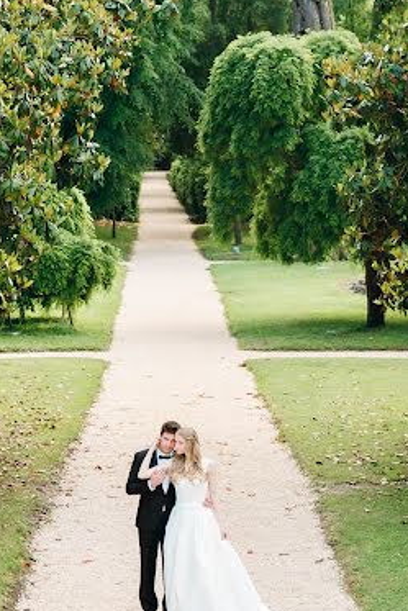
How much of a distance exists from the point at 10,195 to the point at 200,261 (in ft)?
105

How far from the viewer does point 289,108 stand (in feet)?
89.1

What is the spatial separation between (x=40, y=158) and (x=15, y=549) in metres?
4.07

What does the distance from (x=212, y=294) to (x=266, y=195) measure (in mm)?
7826

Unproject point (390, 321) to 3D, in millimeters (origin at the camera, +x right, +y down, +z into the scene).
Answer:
(4102, 357, 29381)

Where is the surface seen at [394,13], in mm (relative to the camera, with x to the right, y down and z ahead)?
(2614, -4008, 18207)

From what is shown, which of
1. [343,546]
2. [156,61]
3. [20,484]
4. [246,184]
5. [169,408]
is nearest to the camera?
[343,546]

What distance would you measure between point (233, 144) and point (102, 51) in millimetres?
13431

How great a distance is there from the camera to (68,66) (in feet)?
46.3

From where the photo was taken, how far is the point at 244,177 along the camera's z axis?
1112 inches

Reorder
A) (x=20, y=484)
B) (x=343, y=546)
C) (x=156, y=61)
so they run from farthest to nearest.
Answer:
(x=156, y=61), (x=20, y=484), (x=343, y=546)

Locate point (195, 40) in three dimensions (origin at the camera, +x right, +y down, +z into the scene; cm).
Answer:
(-30, -964, 4808)

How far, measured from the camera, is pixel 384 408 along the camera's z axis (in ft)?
65.0

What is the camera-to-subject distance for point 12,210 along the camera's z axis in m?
13.7

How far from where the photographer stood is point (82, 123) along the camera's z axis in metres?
14.3

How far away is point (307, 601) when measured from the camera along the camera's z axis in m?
11.2

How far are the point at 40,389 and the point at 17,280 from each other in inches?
312

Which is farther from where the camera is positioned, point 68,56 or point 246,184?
point 246,184

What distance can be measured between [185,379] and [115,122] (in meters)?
22.7

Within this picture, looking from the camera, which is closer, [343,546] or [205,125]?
[343,546]

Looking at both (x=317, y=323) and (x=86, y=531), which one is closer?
(x=86, y=531)

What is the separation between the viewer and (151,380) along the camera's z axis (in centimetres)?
2253

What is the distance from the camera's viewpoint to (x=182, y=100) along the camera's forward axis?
46.4 meters
